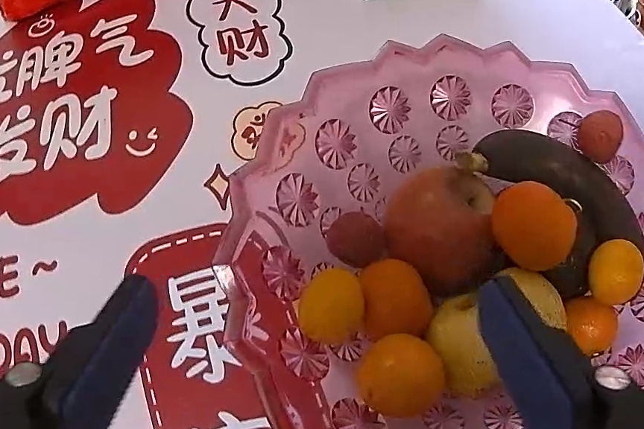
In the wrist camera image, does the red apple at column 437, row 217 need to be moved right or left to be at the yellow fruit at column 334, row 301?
left
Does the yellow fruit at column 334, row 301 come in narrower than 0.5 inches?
nope
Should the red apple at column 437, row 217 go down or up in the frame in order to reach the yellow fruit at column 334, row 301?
down
